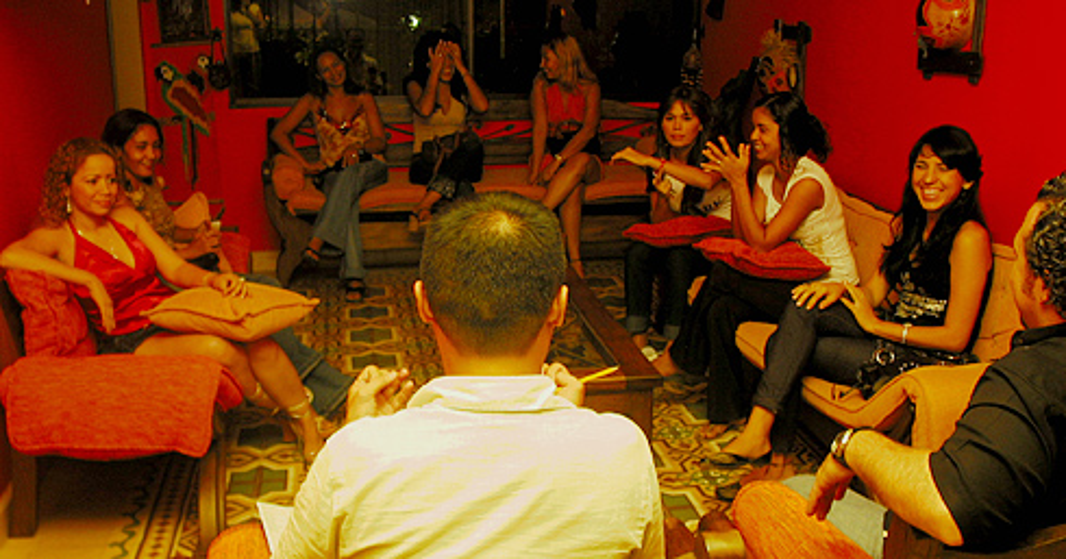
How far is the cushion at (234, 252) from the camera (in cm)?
410.5
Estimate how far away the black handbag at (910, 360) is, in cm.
284.0
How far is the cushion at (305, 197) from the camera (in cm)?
515.2
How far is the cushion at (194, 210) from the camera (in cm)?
377.5
